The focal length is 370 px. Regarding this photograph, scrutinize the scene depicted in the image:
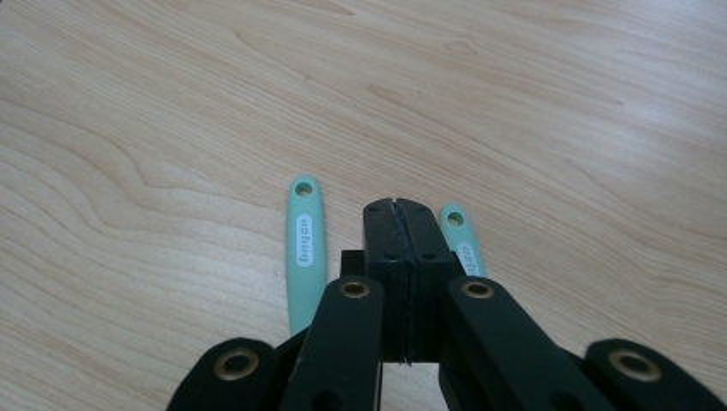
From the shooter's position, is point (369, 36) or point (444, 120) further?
point (369, 36)

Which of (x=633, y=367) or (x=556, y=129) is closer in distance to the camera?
(x=633, y=367)

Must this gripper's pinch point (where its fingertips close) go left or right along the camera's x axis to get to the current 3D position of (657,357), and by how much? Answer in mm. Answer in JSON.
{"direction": "right", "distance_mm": 37}

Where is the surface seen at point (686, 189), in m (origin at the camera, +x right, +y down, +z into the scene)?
(0.174, -0.009, 0.197)

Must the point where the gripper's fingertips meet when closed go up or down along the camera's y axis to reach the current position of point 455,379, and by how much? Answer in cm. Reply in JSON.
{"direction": "down", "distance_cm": 2.5}

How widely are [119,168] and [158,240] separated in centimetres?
4.7

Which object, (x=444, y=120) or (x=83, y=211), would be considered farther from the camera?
(x=444, y=120)

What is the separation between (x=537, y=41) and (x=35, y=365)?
31.0cm

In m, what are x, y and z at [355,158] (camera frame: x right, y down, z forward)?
(-0.003, -0.025, 0.193)

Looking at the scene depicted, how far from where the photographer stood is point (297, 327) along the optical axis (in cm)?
15.0

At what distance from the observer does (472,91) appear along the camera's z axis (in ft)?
0.716

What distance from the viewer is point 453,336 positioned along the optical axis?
0.069 m

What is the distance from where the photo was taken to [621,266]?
17.5 centimetres

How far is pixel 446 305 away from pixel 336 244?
10.2 centimetres

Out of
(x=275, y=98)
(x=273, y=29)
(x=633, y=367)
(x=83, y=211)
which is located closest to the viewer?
(x=633, y=367)

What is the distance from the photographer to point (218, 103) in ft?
0.668

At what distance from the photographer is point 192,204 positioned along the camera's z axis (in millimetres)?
176

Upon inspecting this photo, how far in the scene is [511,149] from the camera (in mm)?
201

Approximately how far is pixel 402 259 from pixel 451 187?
0.114m

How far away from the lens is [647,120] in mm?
217

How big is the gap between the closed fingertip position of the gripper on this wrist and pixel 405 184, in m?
0.079

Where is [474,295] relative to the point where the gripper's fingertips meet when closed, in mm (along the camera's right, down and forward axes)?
(12, 9, -41)

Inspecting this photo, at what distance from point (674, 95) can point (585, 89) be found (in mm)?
57

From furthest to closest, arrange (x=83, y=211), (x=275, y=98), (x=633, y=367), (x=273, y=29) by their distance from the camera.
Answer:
(x=273, y=29) > (x=275, y=98) > (x=83, y=211) > (x=633, y=367)

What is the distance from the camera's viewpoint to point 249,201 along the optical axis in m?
0.179

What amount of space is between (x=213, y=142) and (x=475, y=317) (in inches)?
6.63

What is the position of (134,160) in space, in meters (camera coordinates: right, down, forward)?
(-0.114, -0.023, 0.185)
